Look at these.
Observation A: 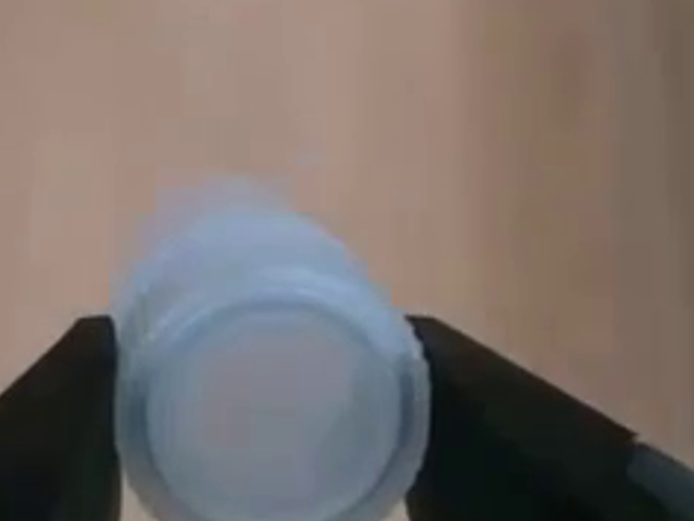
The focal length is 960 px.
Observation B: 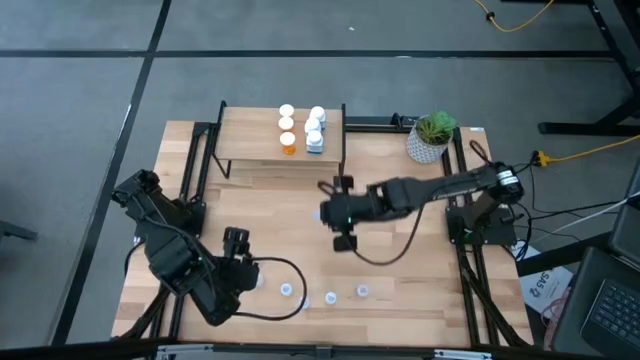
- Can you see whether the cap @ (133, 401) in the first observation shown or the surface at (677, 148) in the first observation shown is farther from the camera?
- The surface at (677, 148) in the first observation shown.
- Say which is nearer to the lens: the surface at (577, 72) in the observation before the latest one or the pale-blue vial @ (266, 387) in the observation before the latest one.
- I'd say the pale-blue vial @ (266, 387) in the observation before the latest one.
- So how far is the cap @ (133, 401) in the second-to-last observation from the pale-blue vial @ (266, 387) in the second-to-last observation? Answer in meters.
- roughly 0.013 m
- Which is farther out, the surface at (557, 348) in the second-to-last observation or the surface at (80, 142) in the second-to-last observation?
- The surface at (557, 348) in the second-to-last observation is further.
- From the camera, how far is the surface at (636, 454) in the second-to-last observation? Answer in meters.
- The depth is 0.084 m.
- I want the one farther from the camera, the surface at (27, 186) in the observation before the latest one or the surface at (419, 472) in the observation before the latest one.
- That's the surface at (27, 186) in the observation before the latest one.
